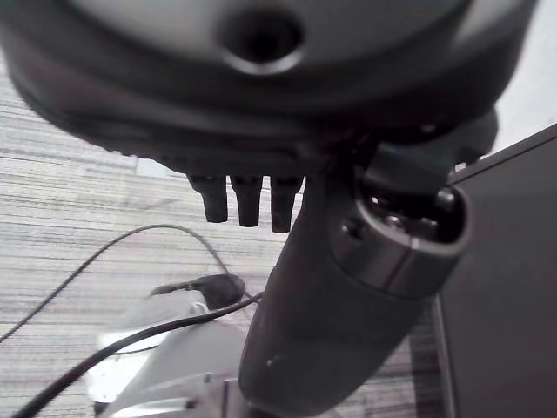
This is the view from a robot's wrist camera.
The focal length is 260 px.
Could you tell me how far apart the spot at [238, 77] and the spot at [6, 168] really are in cm? Leave out the unit.
Answer: 74
Could you tell me how far apart the spot at [520, 402] and the spot at [404, 318] really are in cm? Leave out the unit.
Answer: 45
Could you tell me how far apart the spot at [291, 50] and the spot at [345, 256] really are in cm? Leave out the unit.
Answer: 4
Is it more than 4 centimetres from the camera to the spot at [404, 318]?
Answer: Yes.
Estimate how far from the lens the spot at [291, 50] is. Give it in cm. Leave out the unit.
Answer: 4
